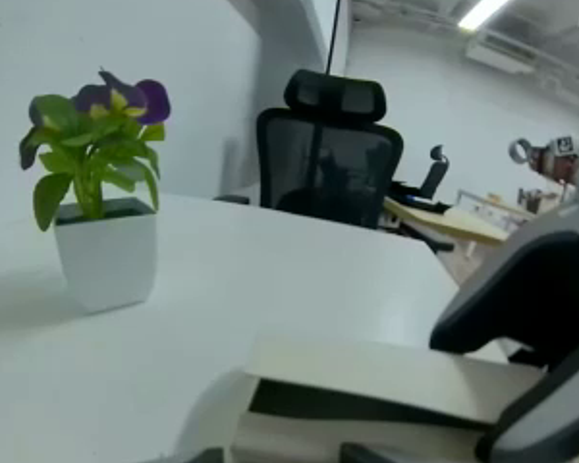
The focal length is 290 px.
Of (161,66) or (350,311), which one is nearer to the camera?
(350,311)

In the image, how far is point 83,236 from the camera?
0.156 m

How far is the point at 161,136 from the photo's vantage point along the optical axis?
19.8 centimetres

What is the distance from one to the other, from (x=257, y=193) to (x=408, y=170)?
3.019 meters

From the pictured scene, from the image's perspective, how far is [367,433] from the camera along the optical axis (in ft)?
0.333

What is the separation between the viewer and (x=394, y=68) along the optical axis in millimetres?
3731

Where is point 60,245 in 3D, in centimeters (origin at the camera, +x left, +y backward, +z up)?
(13.6, -14.8, -0.2)

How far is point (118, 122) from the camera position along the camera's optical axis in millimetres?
163

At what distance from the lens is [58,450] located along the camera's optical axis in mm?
78

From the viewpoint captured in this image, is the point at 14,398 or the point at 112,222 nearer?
the point at 14,398

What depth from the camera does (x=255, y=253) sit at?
1.062 feet

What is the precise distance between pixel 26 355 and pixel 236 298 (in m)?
0.154

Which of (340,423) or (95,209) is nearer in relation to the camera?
(340,423)

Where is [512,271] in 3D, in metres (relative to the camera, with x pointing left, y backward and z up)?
(-0.117, -0.134, -0.015)

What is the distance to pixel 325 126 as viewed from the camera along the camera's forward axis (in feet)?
3.327

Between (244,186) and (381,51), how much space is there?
3.596 meters

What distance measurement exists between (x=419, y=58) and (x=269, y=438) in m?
4.649

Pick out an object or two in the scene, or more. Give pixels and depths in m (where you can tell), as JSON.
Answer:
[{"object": "glasses case", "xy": [386, 379]}, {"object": "table stand black office chairs", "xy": [329, 164], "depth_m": 1.025}]
